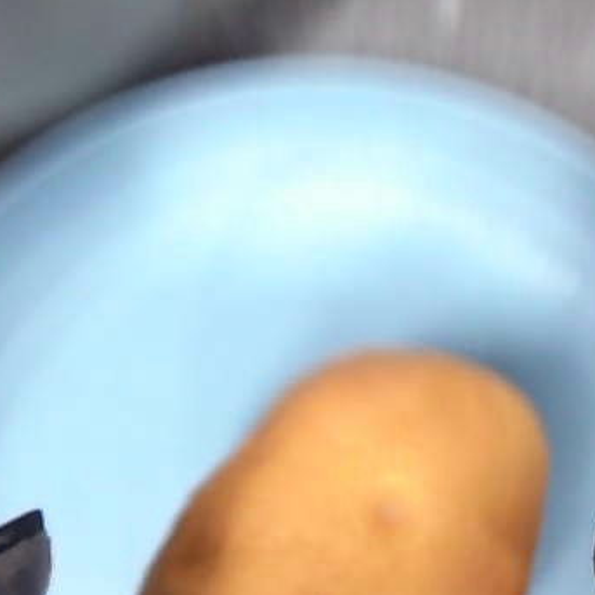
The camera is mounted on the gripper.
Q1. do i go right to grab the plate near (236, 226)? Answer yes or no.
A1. No.

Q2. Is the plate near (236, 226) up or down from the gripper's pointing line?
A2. Up.

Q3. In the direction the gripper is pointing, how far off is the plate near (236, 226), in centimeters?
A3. Approx. 7.2 centimeters.

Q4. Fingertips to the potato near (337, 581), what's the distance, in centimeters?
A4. Approx. 1.8 centimeters.

